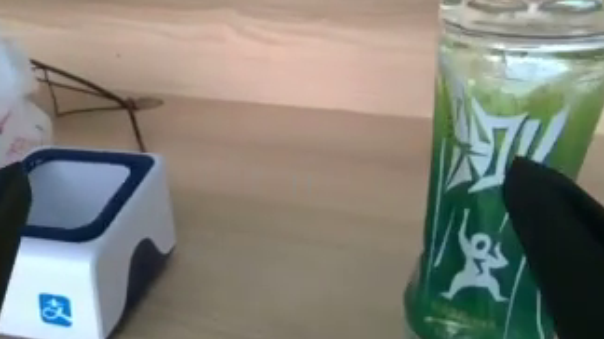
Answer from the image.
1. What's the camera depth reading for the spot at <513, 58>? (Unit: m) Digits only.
0.222
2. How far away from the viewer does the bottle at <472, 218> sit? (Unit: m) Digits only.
0.251
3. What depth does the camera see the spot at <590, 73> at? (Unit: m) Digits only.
0.222
